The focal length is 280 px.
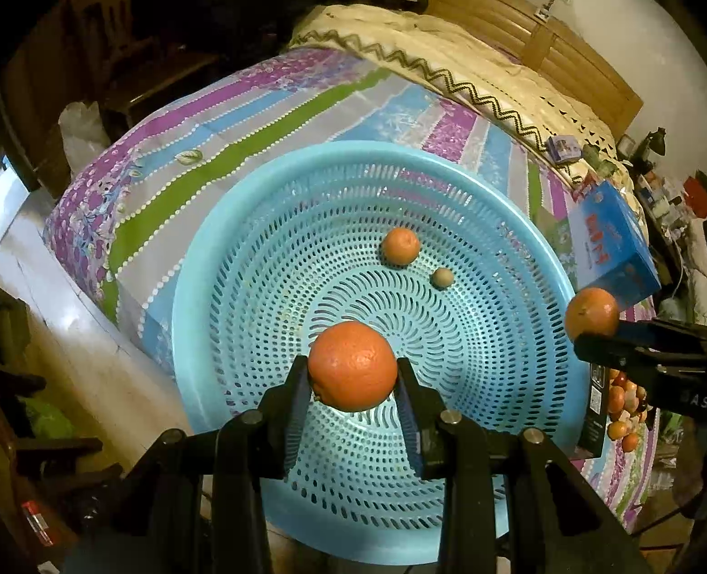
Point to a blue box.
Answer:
[610,245]

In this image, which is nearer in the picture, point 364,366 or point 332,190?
point 364,366

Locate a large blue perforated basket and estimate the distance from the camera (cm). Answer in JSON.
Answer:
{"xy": [211, 319], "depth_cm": 15.6}

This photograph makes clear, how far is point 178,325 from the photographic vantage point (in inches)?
5.22

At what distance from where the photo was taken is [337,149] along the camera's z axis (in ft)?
0.780

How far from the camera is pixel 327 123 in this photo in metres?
0.410

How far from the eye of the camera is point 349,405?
0.099 metres

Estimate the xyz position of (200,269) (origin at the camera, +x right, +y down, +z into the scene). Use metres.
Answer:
(-0.094, -0.011, 0.154)

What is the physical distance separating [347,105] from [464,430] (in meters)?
0.543

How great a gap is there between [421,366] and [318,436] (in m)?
0.125

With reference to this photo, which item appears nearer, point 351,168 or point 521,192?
point 351,168

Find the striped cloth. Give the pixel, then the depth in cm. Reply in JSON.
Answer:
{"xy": [220, 142], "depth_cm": 34.4}

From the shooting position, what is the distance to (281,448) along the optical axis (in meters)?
0.066

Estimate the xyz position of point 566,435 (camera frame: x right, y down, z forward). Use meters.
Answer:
(0.179, 0.123, 0.158)

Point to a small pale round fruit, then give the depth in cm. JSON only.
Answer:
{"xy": [442, 278], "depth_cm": 31.5}

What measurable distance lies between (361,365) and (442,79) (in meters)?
0.811

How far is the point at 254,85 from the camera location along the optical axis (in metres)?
0.450

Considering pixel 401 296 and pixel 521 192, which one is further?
pixel 521 192

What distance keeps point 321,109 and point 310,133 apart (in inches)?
3.41

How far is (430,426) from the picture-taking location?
74 millimetres

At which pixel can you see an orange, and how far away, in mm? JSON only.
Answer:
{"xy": [351, 364], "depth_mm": 99}

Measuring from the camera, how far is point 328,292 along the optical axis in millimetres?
288
